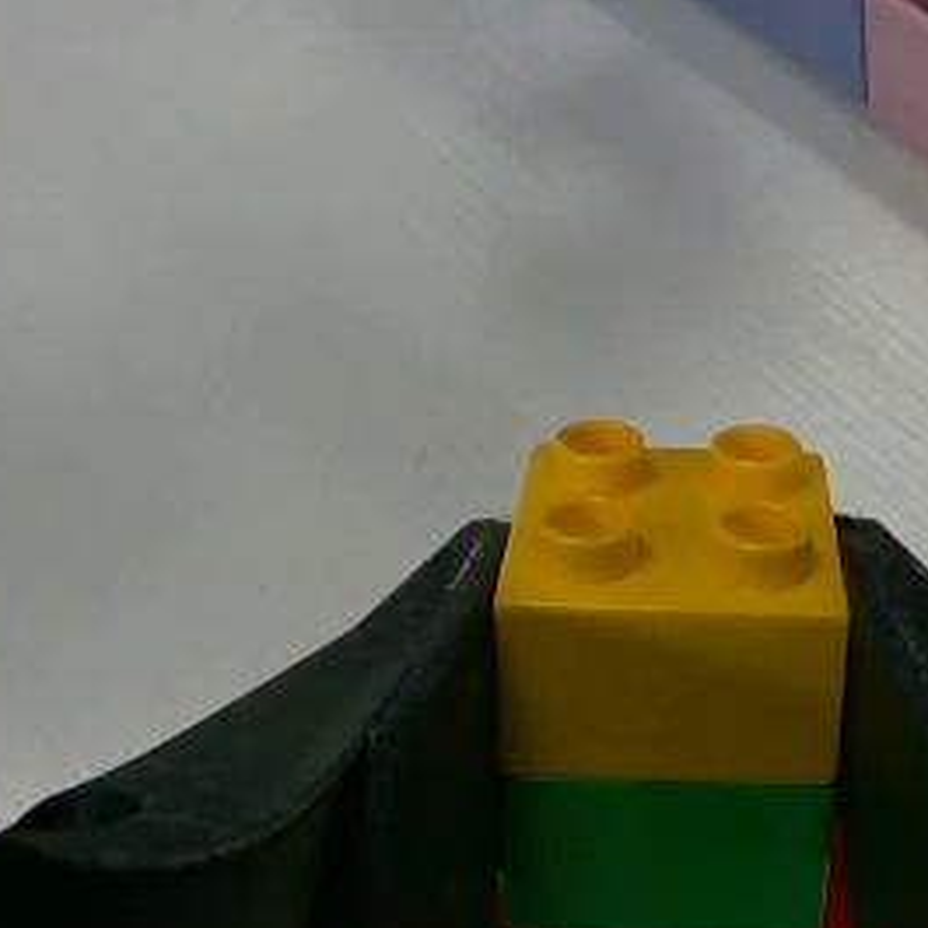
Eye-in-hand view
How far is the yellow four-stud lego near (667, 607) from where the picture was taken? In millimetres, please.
118 mm

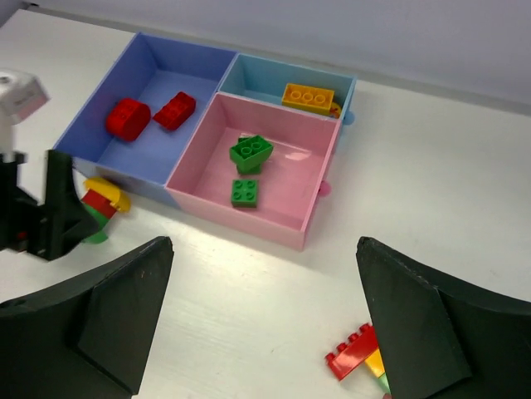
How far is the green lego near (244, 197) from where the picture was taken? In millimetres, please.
410 mm

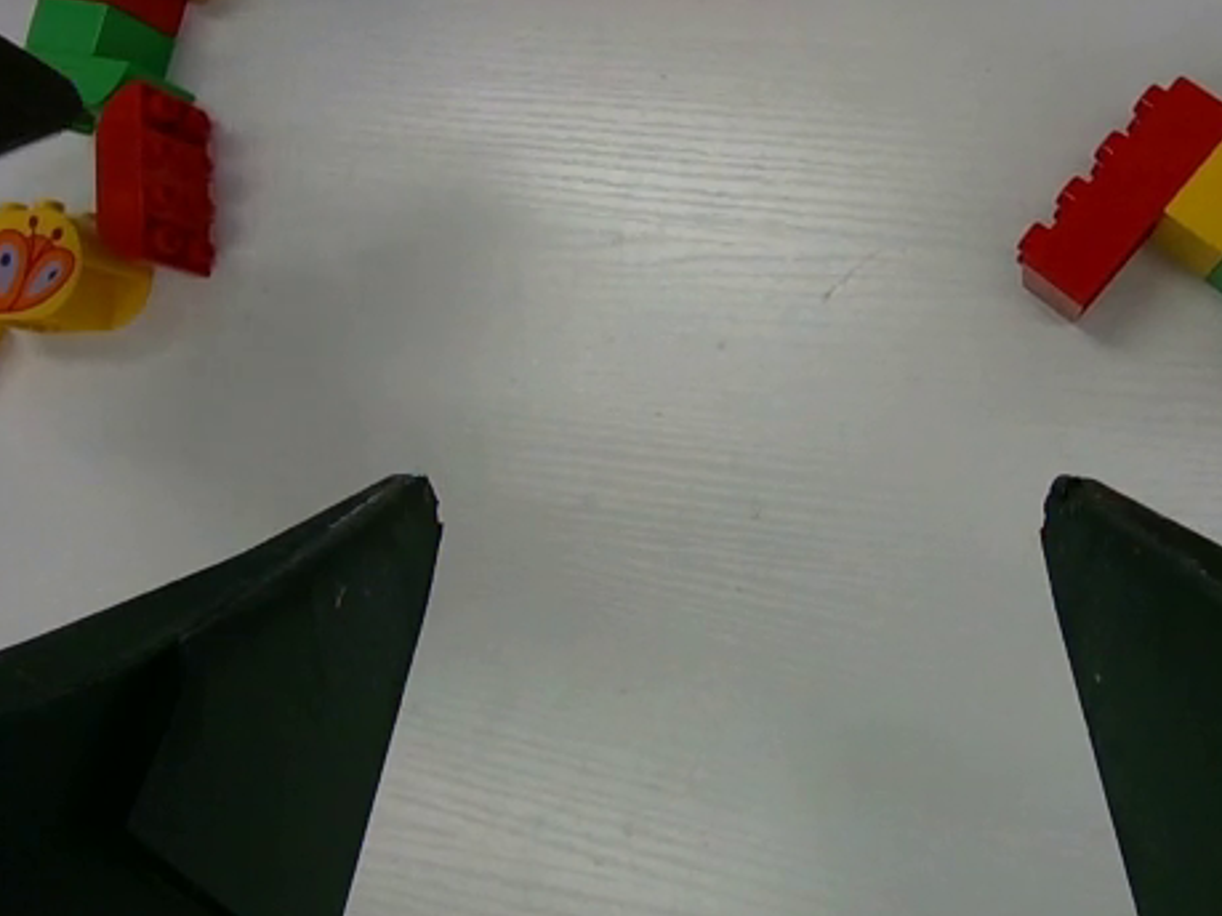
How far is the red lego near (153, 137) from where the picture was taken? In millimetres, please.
351 mm

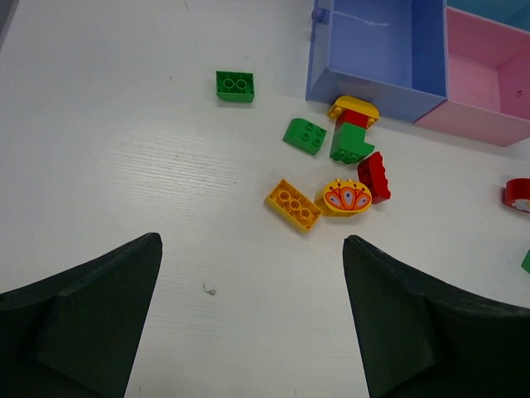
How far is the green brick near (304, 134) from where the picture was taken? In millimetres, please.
402 mm

